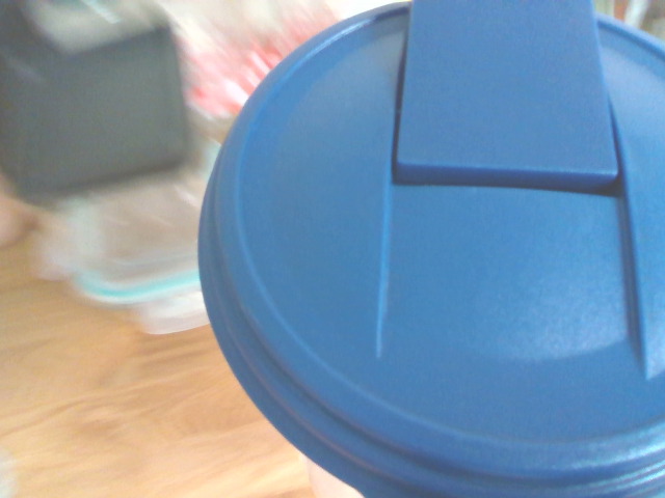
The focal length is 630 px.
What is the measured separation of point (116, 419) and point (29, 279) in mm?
132

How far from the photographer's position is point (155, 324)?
17.40 inches

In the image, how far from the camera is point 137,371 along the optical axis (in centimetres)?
44.1

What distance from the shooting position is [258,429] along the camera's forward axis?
42.2 cm

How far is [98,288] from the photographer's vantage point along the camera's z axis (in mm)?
405

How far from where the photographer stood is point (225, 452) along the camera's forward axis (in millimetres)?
414

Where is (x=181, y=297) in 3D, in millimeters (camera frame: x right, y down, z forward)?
(-103, 36, 425)

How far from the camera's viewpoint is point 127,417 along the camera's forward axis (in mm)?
426

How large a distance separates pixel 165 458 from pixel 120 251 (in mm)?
138

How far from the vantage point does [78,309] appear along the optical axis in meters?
0.46

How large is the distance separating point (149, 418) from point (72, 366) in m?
0.07

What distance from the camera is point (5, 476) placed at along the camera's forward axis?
0.41 m

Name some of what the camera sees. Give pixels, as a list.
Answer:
- blue lid (436,259)

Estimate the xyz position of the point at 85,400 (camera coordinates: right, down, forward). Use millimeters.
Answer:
(-168, 107, 431)

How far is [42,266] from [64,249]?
0.221 ft
